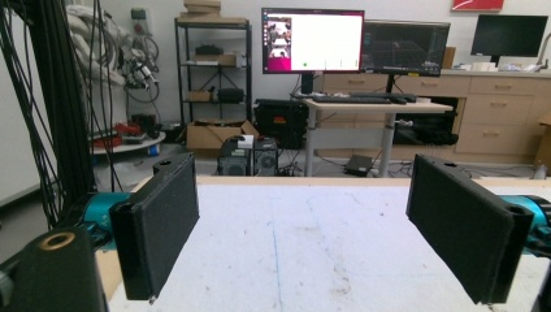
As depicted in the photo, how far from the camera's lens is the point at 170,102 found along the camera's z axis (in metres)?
3.15

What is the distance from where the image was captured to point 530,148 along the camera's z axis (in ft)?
8.78

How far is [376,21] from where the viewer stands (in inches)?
71.38

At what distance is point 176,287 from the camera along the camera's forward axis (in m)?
0.24

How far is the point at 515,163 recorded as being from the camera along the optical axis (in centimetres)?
271.4

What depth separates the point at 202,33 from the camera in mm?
3126

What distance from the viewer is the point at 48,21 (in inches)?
34.63

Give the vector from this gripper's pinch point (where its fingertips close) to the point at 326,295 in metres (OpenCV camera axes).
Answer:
(0.033, 0.109, 0.121)

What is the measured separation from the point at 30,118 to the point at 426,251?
3.349ft

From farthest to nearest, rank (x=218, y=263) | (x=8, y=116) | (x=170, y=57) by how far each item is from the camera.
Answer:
(x=170, y=57), (x=8, y=116), (x=218, y=263)

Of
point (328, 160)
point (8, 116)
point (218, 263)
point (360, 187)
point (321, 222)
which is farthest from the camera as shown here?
point (328, 160)

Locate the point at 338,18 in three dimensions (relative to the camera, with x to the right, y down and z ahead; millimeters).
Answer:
(377, -823, 1686)

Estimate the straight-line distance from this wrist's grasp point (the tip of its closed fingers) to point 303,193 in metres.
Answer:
0.32

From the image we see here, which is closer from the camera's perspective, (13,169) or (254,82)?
(13,169)

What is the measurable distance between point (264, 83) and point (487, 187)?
288.7 centimetres

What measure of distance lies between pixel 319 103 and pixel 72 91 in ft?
3.63

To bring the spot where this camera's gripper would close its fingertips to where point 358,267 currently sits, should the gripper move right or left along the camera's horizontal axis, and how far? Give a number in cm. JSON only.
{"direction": "right", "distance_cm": 6.9}

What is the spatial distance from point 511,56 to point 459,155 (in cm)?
118.0

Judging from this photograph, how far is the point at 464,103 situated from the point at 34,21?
3022 mm

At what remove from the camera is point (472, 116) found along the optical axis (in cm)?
261.0

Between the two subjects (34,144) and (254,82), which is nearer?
(34,144)

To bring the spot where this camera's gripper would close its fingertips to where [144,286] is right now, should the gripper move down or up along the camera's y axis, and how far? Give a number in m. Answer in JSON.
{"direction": "down", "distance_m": 0.025}

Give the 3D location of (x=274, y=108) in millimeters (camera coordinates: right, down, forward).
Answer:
(-9, -482, 2871)

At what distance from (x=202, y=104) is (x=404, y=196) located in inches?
121.23

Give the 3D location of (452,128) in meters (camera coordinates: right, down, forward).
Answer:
(1.681, -0.265, 2.660)

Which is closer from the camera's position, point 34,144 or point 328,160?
point 34,144

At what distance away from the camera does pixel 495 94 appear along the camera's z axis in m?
2.55
